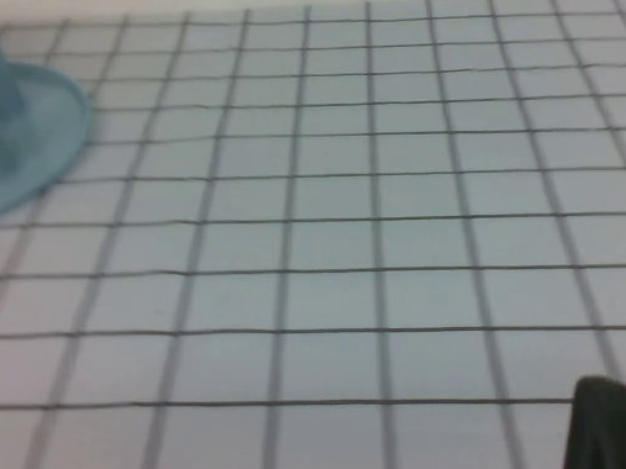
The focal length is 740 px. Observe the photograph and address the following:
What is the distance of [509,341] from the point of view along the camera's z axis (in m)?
0.303

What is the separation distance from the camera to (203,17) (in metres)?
0.513

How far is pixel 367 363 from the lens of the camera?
29.8 cm

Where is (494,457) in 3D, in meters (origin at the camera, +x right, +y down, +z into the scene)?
(0.064, 0.079, 0.266)

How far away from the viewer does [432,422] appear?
0.909 ft

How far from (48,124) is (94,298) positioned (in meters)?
0.136

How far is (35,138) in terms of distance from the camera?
1.339ft

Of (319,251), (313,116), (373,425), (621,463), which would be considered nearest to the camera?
(621,463)

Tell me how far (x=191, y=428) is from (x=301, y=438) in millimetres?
41

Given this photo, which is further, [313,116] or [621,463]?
[313,116]

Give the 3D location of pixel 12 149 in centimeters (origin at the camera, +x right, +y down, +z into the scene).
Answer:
(-16.0, -4.5, 40.2)

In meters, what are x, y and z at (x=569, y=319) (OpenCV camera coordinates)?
(0.106, 0.035, 0.310)

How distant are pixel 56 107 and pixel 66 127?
0.022 meters

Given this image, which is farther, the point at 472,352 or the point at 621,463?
the point at 472,352

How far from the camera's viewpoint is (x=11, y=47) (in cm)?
49.0

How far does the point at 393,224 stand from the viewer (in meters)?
0.356

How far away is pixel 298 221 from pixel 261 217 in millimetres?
18

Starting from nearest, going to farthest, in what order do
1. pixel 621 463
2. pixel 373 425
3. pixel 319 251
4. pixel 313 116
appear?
pixel 621 463, pixel 373 425, pixel 319 251, pixel 313 116

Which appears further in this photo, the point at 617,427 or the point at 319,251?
the point at 319,251

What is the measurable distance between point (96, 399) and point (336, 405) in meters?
0.093

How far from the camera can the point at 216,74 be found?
18.12 inches

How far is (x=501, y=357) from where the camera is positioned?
297 mm

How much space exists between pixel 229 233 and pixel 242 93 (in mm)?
122
